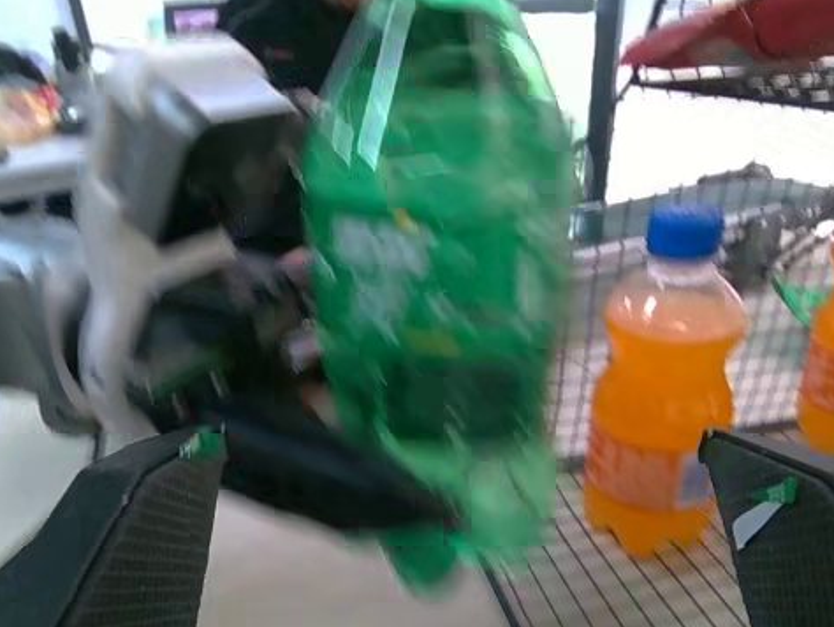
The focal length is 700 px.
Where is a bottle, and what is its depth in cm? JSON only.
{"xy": [674, 316], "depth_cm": 27.6}
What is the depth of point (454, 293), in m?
0.152
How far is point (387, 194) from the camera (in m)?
0.147
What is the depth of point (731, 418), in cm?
30.3
